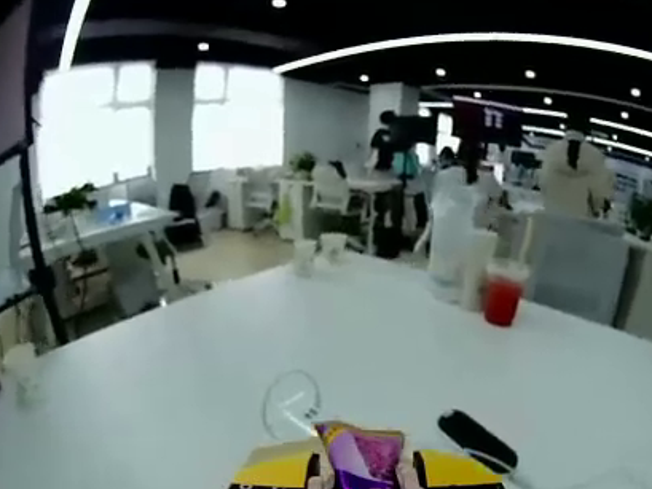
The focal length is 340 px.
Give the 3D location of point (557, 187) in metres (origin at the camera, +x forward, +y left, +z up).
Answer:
(1.640, -1.339, 0.395)

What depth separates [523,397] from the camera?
39.2 cm

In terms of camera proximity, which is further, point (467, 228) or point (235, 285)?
point (235, 285)

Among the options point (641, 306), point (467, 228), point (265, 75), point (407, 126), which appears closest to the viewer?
point (467, 228)

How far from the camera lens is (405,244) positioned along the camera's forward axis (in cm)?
390.0

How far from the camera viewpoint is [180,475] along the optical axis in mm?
287

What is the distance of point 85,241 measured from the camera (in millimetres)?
1627

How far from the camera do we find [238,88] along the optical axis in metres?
4.979

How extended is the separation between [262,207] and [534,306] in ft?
13.725

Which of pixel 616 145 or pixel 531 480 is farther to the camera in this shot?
pixel 616 145

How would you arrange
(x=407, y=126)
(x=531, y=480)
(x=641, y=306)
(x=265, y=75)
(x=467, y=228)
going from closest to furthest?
1. (x=531, y=480)
2. (x=467, y=228)
3. (x=641, y=306)
4. (x=407, y=126)
5. (x=265, y=75)

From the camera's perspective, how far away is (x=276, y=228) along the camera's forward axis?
477.9cm

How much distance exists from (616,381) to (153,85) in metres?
5.392

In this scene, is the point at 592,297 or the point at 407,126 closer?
the point at 592,297

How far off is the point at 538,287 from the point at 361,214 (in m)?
2.636

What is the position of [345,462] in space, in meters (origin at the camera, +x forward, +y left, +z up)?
(0.098, -0.005, -0.075)

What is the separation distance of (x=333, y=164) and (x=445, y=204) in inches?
109.53

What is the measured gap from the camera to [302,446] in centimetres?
30.8

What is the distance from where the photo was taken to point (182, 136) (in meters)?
4.554

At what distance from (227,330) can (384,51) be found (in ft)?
18.044

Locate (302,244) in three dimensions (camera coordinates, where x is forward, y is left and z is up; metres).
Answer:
(0.891, 0.063, 0.001)

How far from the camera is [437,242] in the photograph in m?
0.730

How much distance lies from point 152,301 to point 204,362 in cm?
233.8
